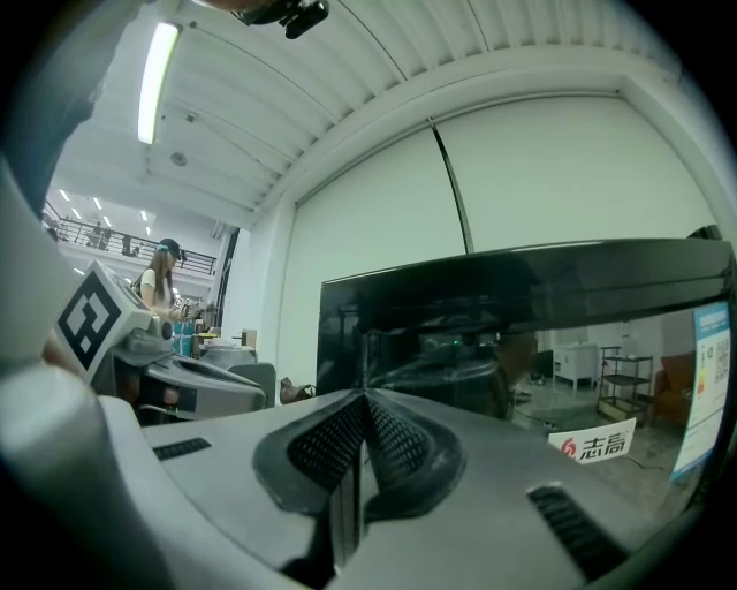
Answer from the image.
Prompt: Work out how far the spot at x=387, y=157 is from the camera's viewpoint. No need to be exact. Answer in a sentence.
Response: From the look of it, the spot at x=387, y=157 is 4 ft from the camera.

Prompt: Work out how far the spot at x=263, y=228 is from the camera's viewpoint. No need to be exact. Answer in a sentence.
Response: From the look of it, the spot at x=263, y=228 is 6 ft from the camera.

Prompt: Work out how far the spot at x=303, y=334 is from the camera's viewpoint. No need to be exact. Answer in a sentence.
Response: From the look of it, the spot at x=303, y=334 is 5 ft from the camera.

